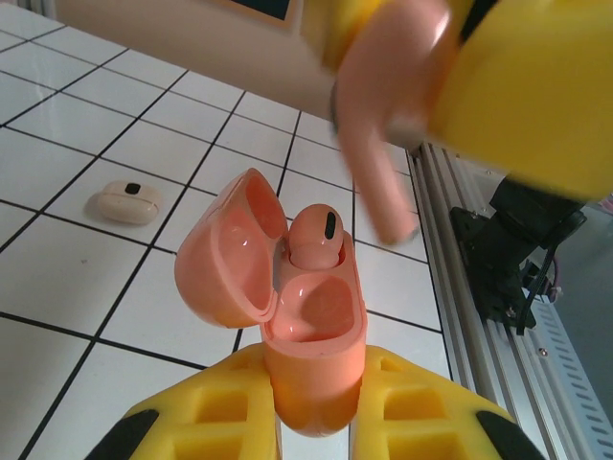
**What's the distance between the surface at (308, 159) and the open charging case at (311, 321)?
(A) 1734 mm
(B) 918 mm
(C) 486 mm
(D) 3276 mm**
C

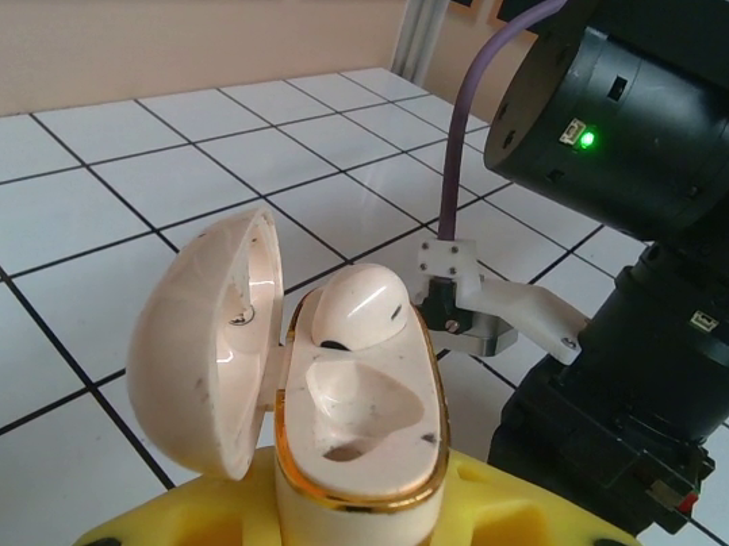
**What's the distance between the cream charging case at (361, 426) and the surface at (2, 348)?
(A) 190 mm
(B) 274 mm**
B

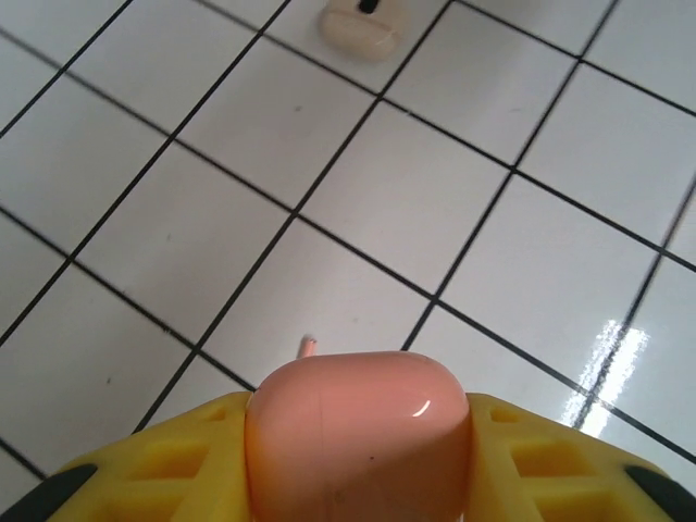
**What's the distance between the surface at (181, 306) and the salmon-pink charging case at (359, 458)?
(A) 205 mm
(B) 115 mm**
A

